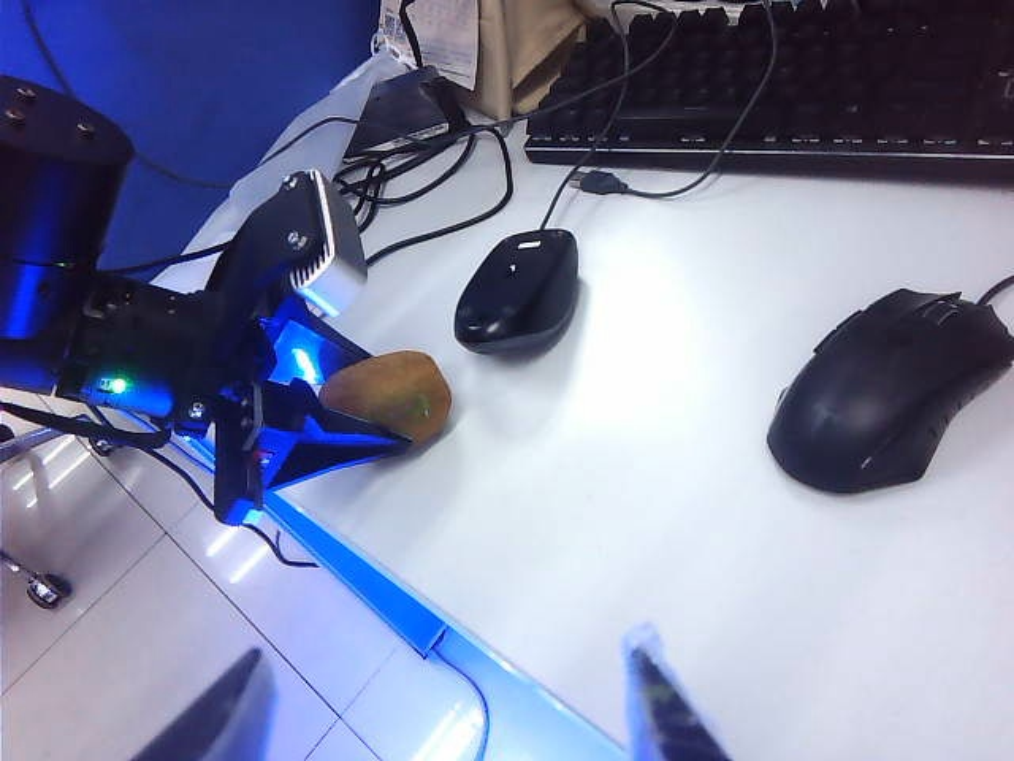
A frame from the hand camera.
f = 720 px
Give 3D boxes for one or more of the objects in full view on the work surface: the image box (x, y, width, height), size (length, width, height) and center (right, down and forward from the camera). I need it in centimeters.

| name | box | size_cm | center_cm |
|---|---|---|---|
| black computer mouse | [455, 230, 123, 124] | [9.9, 5.4, 4.5] | [1.1, -4.6, 42.1] |

